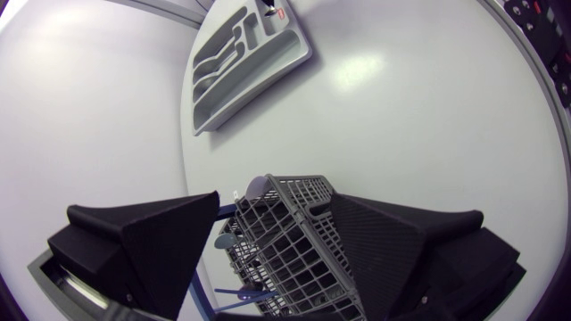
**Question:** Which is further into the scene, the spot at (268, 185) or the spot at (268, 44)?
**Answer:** The spot at (268, 44).

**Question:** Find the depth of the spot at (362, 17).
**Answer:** 0.270m.

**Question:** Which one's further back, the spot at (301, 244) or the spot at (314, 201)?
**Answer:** The spot at (314, 201).

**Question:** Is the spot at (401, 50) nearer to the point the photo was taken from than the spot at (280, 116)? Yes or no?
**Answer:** Yes.

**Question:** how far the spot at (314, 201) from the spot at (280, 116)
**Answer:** 0.190m.

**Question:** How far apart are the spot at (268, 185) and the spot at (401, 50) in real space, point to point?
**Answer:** 0.262m.

